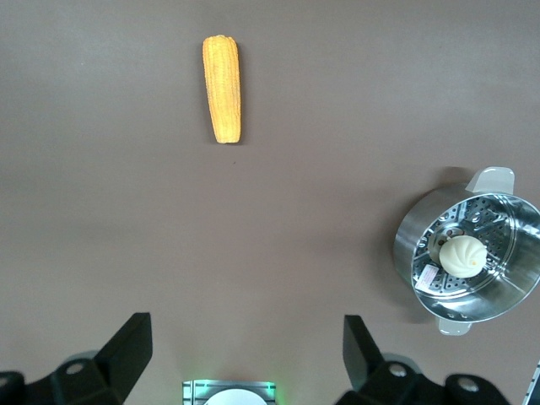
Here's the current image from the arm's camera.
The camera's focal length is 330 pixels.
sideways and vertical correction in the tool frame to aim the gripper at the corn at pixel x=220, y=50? left by 60mm and up by 242mm
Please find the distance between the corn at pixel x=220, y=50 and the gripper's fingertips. 414mm
